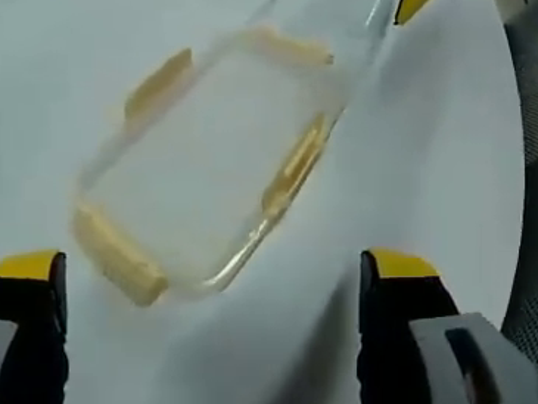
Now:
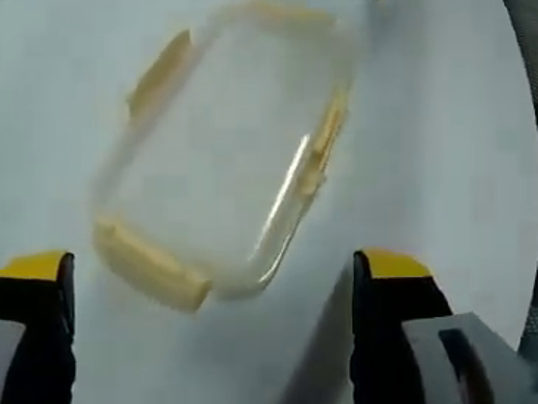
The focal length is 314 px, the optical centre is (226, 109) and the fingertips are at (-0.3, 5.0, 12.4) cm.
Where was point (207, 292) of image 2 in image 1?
[164, 288]
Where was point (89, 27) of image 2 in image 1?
[105, 32]
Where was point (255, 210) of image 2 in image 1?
[224, 219]
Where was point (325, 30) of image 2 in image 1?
[322, 65]
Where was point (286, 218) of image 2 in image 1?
[251, 232]
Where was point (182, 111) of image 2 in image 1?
[172, 122]
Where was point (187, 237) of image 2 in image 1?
[156, 234]
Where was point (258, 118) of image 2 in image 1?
[243, 140]
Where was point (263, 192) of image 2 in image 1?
[233, 205]
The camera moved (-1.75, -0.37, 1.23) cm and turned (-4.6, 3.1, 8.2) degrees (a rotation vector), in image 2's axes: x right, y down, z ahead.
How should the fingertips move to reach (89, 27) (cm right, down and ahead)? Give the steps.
Match in image 1: (105, 32)
Lens distortion: too large to triangulate
Depth by eye ~ 25.6 cm
Right of the camera ~ -12.4 cm
Down from the camera ~ -7.4 cm
Offset = (right, down, depth) - fingertips = (-12.4, -7.4, 25.6) - (-0.3, 5.0, 12.4) = (-12.1, -12.4, 13.2) cm
Would closing now pinch that exact spot? no
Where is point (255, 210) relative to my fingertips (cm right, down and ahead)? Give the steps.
Match in image 1: (224, 219)
Lens distortion: small
Corrected for the turn = (224, 219) rotated by (4.6, -3.1, -8.2) degrees = (221, 192)
Shift in x = 221 - 255 = -34 px
Pixels from centre = 221 - 226 = -5 px
Depth = (focal length * move right - pixels from centre * move ahead) / shift = (314 * (-1.75) - (-5) * 1.23) / (-34) = (-549.5 - (-6.15)) / (-34) = -543.35 / (-34) = 16.0 cm
Right of the camera ~ 1.5 cm
Down from the camera ~ 5.4 cm
Offset = (right, down, depth) - fingertips = (1.5, 5.4, 16.0) - (-0.3, 5.0, 12.4) = (1.8, 0.4, 3.6) cm
Would closing now pinch that exact spot? no
